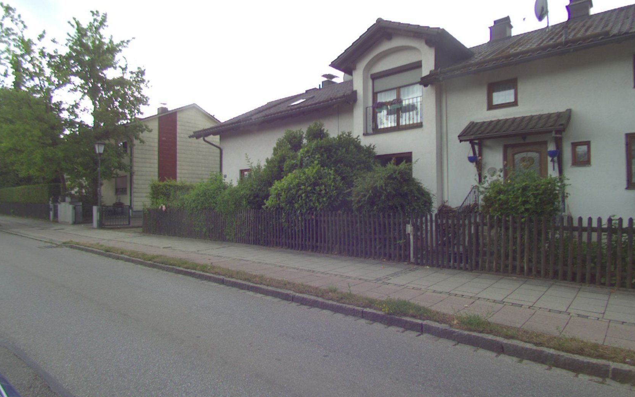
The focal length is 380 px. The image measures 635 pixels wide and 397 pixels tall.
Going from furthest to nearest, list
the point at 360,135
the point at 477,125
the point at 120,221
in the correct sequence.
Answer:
1. the point at 120,221
2. the point at 360,135
3. the point at 477,125

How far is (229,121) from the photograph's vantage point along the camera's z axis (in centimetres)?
2110

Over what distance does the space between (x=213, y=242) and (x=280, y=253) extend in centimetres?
332

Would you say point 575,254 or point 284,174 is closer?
point 575,254

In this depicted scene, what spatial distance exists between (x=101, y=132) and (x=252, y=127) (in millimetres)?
11770

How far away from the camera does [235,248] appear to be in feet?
34.5

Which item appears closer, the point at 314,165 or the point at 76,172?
the point at 314,165

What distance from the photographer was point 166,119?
28087mm

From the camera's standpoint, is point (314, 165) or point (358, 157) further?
point (358, 157)

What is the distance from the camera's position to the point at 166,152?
28.1m

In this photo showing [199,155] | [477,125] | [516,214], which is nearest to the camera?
[516,214]

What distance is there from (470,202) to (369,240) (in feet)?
14.5

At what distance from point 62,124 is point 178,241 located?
15722mm

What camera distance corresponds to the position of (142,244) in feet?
39.3

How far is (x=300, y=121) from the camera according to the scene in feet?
52.1

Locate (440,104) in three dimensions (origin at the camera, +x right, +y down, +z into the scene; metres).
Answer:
(3.78, -2.82, 11.94)

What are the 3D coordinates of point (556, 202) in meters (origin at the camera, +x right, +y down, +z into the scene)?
(3.93, 0.06, 6.51)

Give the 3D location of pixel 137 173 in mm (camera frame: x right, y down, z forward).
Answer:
(-12760, -1693, 26446)

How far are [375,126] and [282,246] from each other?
5.53m

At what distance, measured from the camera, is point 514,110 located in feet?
35.1

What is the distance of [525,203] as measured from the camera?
21.8 ft

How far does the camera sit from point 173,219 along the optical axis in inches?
544

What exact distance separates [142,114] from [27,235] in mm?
9719
